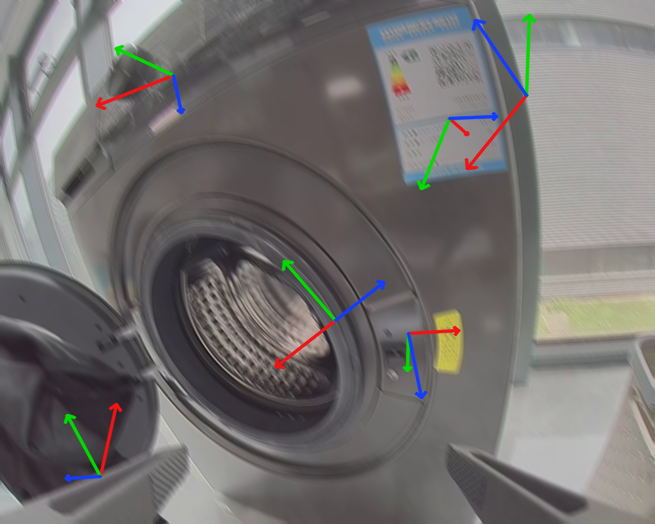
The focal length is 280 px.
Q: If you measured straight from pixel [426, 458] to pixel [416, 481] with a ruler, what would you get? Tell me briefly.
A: About 5.0cm.
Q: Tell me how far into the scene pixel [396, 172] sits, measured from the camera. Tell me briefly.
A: The depth is 18.0cm.
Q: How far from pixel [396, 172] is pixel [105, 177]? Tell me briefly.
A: Just about 34.2cm.
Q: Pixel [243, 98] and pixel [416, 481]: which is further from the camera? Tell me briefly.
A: That's pixel [416, 481].
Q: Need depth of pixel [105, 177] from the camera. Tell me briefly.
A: 28.6cm or so.
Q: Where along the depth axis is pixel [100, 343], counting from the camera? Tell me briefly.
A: 32.1cm, roughly.
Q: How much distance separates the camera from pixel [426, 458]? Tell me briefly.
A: I'd say 24.0cm.
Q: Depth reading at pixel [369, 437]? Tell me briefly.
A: It's about 26.2cm away.
